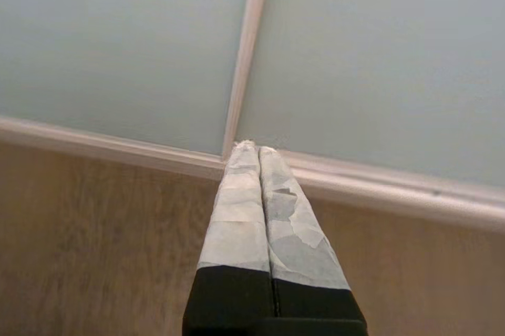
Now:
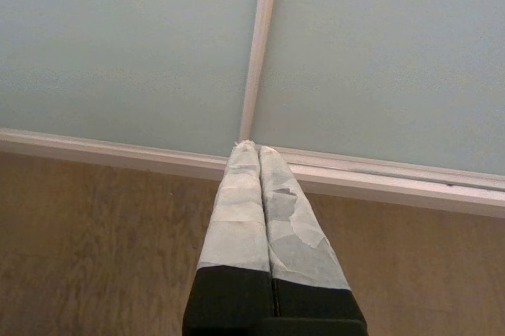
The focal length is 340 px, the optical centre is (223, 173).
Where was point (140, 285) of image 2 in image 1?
[124, 281]
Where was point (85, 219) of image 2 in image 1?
[71, 212]
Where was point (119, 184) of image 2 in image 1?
[107, 177]
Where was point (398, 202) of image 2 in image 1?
[385, 208]
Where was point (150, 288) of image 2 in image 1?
[134, 284]
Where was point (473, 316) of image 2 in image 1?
[452, 322]
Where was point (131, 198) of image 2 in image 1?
[118, 192]
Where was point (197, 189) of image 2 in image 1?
[186, 186]
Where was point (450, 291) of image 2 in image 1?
[431, 297]
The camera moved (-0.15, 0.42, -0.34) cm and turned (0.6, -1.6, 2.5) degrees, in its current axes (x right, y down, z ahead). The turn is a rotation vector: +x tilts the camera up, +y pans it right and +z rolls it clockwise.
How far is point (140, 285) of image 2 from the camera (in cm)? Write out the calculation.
In image 1: (124, 281)
Lens distortion: small
Corrected for the turn = (124, 281) rotated by (-0.6, 1.6, -2.5) degrees = (139, 288)
Shift in y = 288 − 285 = 3 px, too small to triangulate
Depth ≈ 64.2 cm
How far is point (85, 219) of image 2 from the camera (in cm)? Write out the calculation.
In image 1: (71, 212)
Lens distortion: small
Corrected for the turn = (71, 212) rotated by (-0.6, 1.6, -2.5) degrees = (84, 221)
Shift in y = 221 − 219 = 2 px, too small to triangulate
Depth ≈ 70.0 cm
